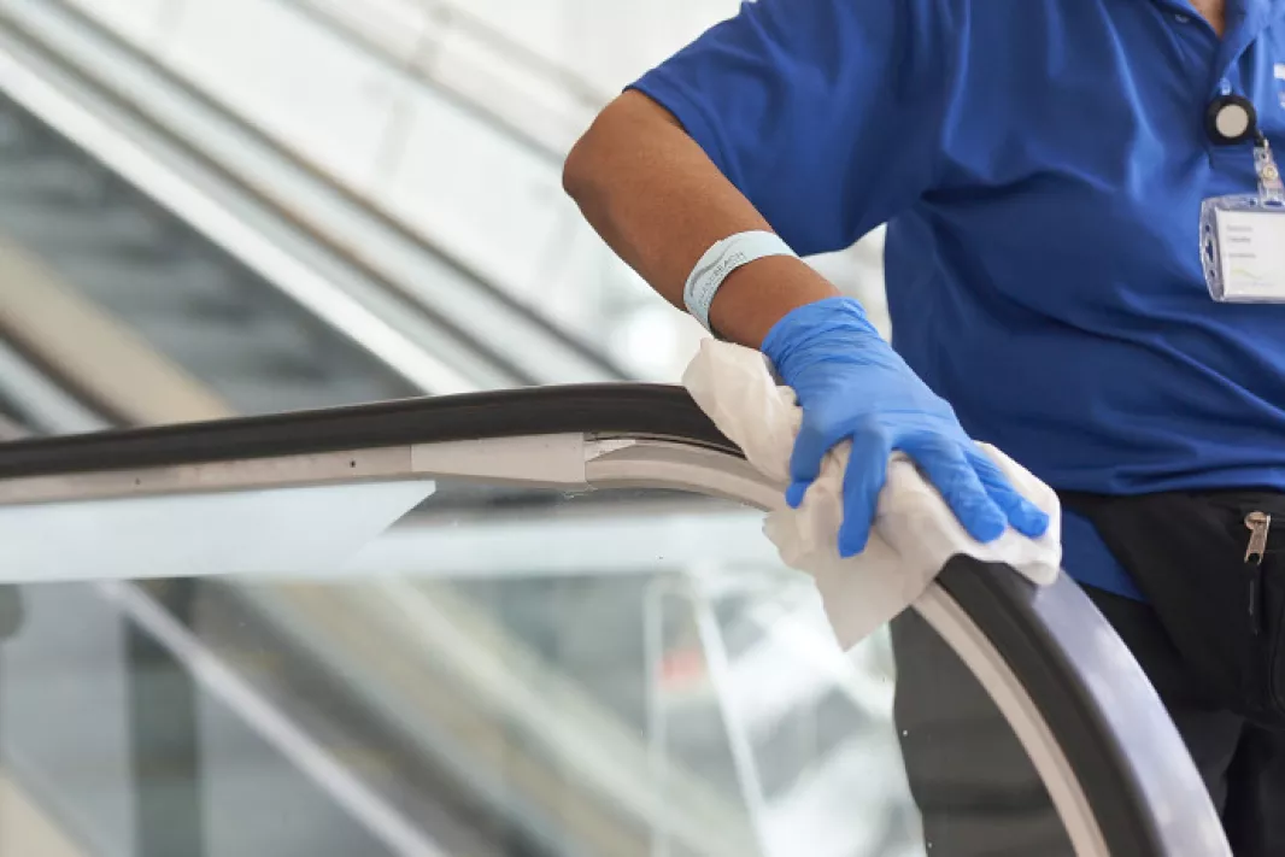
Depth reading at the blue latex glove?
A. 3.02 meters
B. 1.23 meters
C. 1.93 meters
B

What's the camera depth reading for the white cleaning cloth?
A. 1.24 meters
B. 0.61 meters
A

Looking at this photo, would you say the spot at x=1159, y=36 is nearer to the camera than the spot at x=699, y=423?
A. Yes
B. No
B

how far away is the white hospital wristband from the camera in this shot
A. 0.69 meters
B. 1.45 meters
B

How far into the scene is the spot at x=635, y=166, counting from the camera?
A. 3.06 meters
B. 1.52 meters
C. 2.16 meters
B

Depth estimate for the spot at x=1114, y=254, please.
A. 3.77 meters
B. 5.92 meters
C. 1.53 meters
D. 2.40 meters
C

